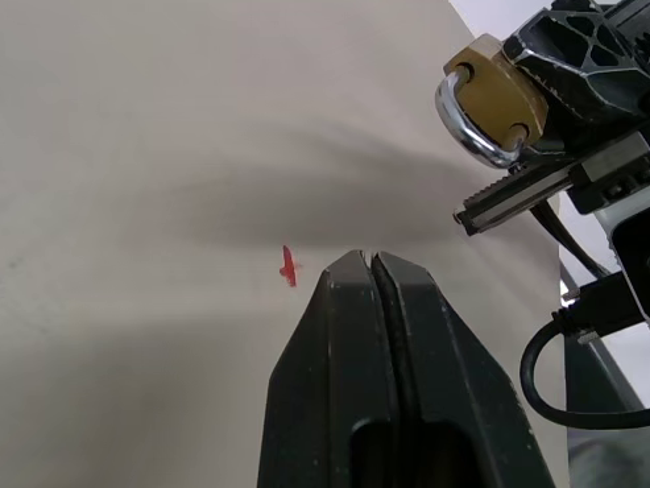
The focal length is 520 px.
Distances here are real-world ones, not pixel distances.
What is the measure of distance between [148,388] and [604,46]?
0.152 meters

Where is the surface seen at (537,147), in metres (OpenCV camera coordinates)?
(0.061, -0.028, 0.150)

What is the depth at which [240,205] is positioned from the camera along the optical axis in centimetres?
18.2

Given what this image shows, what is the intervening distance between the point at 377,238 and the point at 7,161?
145 mm

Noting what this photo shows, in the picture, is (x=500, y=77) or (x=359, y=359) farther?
(x=500, y=77)

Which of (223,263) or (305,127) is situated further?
(305,127)

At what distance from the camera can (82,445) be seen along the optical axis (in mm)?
110

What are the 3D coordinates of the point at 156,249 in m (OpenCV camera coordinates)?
(-0.048, 0.002, 0.148)

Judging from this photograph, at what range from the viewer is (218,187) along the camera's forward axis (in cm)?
17.8

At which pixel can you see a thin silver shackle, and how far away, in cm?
(470, 136), 11.7 cm

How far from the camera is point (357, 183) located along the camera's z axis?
0.793ft

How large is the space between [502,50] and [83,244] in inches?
4.46

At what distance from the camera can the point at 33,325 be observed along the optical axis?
0.116 m

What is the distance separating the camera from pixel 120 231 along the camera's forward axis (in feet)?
0.471

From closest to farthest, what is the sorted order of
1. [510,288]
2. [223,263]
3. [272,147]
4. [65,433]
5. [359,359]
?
1. [359,359]
2. [65,433]
3. [223,263]
4. [272,147]
5. [510,288]

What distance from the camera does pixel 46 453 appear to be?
10.6 centimetres

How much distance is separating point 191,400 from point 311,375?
0.074 meters

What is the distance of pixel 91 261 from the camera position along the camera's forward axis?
133mm
